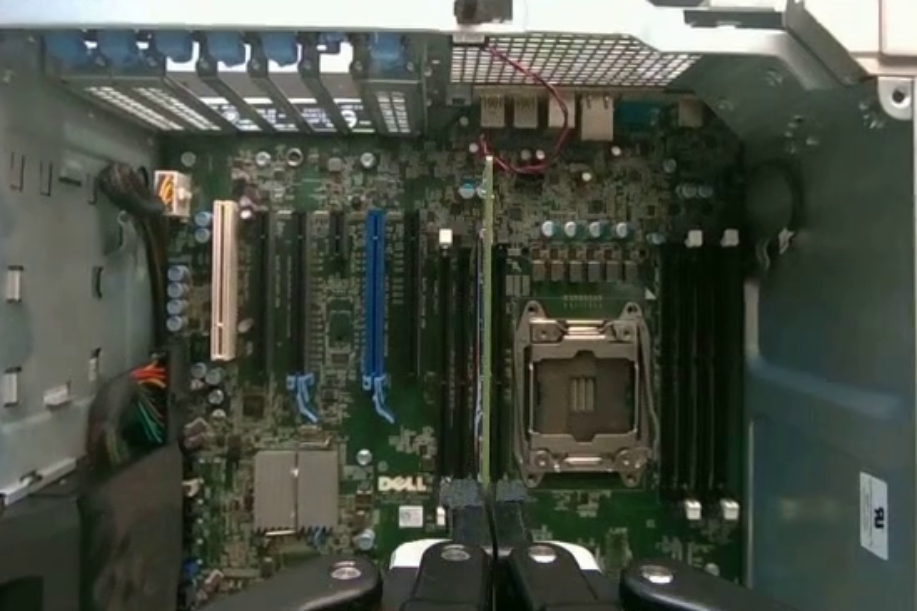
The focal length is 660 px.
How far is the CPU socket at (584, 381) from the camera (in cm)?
36.5
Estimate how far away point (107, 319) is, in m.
0.315
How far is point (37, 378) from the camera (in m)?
0.260
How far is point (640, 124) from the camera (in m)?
0.369
